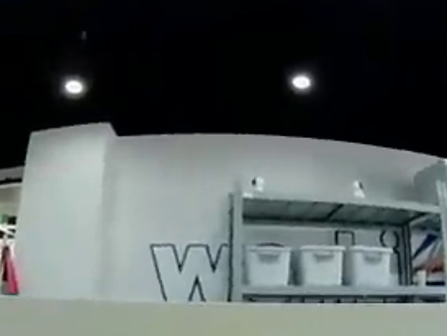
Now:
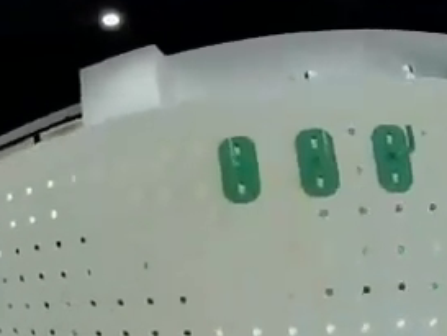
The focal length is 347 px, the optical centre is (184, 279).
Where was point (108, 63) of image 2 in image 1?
[61, 131]
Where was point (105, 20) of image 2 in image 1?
[68, 87]
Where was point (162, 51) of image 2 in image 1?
[115, 131]
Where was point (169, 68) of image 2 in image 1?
[118, 149]
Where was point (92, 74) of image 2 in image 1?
[42, 140]
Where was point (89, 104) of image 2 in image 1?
[31, 169]
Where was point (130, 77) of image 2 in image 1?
[78, 151]
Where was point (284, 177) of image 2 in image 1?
out of view
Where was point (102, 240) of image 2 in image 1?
out of view
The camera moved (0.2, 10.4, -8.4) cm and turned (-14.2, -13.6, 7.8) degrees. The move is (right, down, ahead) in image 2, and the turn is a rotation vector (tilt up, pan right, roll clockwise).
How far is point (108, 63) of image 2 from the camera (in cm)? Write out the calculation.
Same point in image 1: (61, 131)
Lens distortion: too large to triangulate
Depth by eye ≈ 248.6 cm
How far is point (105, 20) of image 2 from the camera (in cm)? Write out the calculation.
Same point in image 1: (68, 87)
Lens distortion: too large to triangulate
Depth by eye ≈ 199.0 cm
